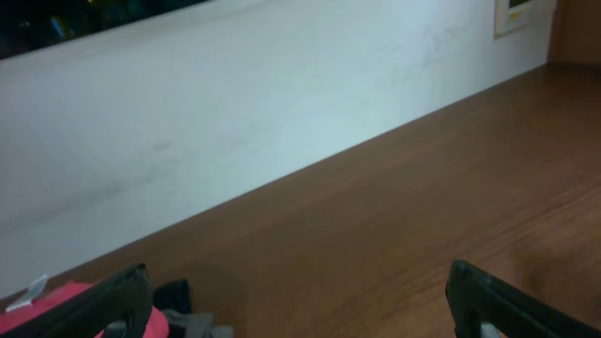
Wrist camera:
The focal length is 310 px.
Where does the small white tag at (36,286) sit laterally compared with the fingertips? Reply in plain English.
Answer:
The TCP must translate sideways to align with the small white tag at (36,286), by 309 mm to the left.
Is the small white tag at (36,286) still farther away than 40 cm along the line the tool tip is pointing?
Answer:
nope
